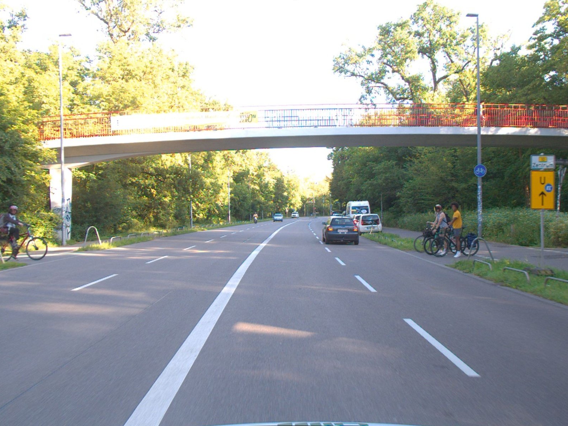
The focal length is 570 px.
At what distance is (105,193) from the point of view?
37.5 metres

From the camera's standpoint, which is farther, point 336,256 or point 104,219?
point 104,219

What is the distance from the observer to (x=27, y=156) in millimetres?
26236

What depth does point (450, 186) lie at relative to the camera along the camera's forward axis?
4279cm

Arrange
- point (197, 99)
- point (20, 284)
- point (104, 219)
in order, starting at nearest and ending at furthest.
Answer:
point (20, 284) < point (104, 219) < point (197, 99)

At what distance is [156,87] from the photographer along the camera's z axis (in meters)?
48.0

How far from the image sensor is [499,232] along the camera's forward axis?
88.3 ft

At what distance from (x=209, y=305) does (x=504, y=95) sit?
40543 mm

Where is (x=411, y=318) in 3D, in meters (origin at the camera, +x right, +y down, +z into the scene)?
(1.88, 1.49, 8.47)

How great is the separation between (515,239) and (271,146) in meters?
14.3

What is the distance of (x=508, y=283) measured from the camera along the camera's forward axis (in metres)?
12.8

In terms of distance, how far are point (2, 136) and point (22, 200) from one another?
3049 mm

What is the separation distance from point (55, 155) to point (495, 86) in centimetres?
3468

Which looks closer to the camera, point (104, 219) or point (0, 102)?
point (0, 102)

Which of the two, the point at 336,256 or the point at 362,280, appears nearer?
the point at 362,280

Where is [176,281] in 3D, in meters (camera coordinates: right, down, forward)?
(-2.37, 1.43, 12.70)

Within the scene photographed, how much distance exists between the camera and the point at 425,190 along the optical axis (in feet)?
140

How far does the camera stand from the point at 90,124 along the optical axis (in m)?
38.2

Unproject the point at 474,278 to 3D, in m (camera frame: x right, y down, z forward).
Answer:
(4.69, 1.53, 14.04)

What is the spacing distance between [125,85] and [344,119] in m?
18.4

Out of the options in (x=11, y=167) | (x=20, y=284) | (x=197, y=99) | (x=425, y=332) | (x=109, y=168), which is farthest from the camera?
(x=197, y=99)

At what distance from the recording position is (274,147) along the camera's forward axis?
1328 inches

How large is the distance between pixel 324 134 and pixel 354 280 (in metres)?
19.2
